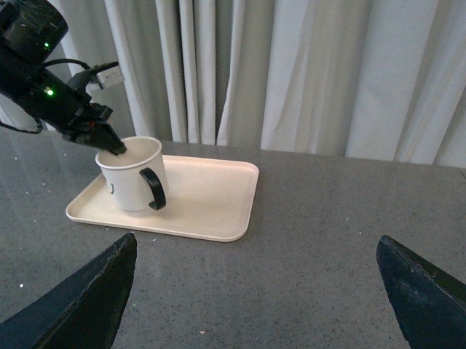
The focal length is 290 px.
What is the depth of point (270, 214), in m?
0.478
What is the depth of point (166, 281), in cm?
36.6
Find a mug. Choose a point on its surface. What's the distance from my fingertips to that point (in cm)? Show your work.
Where the fingertips would meet: at (256, 243), depth ≈ 10.0 cm
Mug: at (135, 174), depth ≈ 41.2 cm
Forward = object depth - fingertip depth = 41.2 - 10.0 = 31.2 cm
Right of the fingertips ≈ -14.8 cm
Down from the fingertips ≈ -2.7 cm
Distance = √(forward² + right² + down²) = √(31.2² + (-14.8)² + (-2.7)²) = 34.6 cm
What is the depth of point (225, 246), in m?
0.417
